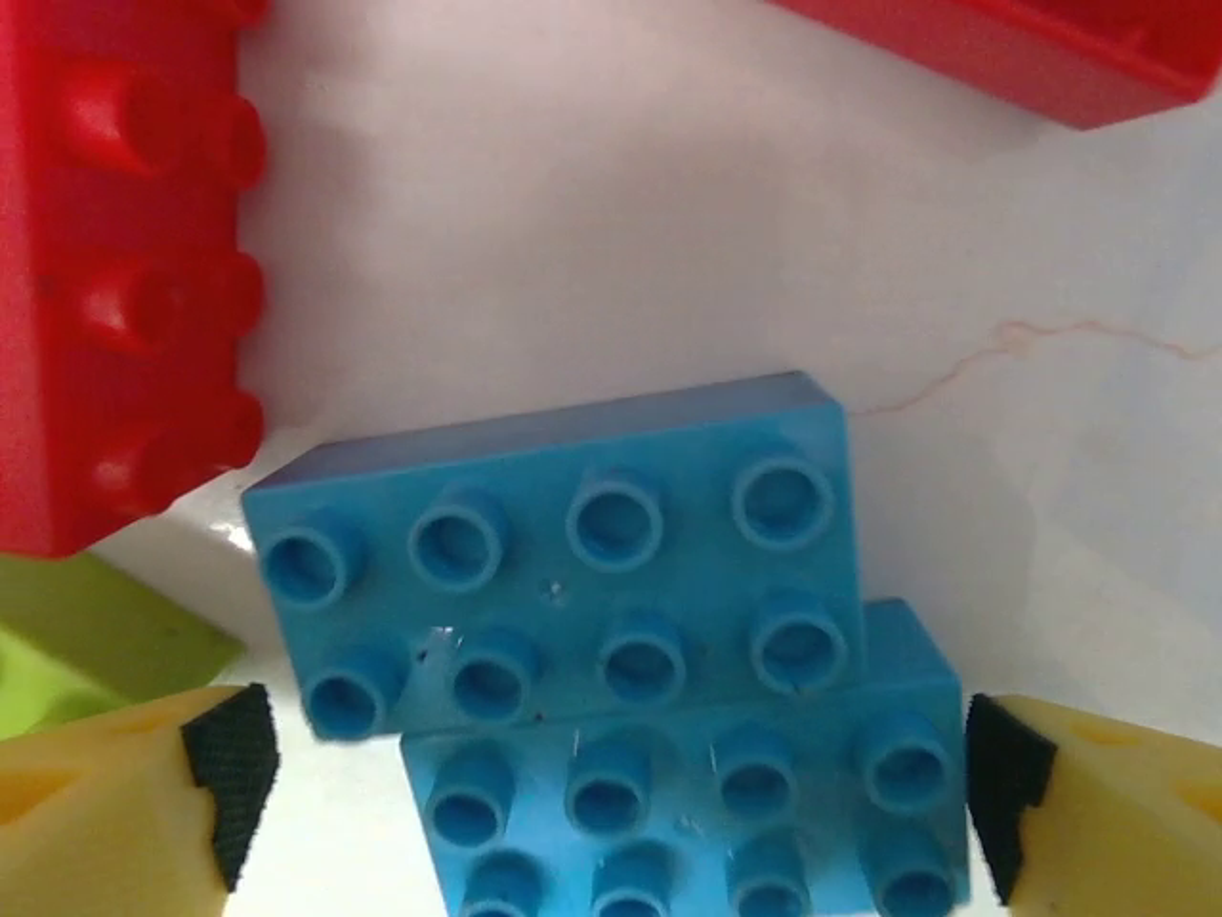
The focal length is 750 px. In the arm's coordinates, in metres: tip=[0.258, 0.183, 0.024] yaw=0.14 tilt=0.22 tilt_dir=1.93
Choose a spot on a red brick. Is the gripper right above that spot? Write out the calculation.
Red brick: pixel (115, 268)
Where the gripper would land: (618, 727)
Error right in the image ~ -0.045 m
Error up in the image ~ 0.055 m
Image right, in the arm's axes = (cos(yaw), sin(yaw)) = (cos(0.14), sin(0.14)) = (0.990, 0.140)
Image up, in the arm's axes = (-sin(yaw), cos(yaw)) = (-0.140, 0.990)
Move = error right * image right + error up * image up = -0.045 * (0.990, 0.140) + 0.055 * (-0.140, 0.990) = (-0.052, 0.048) m
Goal = tip + move = (0.258, 0.183) + (-0.052, 0.048) = (0.206, 0.231) m
Distance to move = sqrt((-0.052)**2 + 0.048**2) = 0.071 m
Lined up (within 0.02 m)? 0.071 >= 0.02, so no
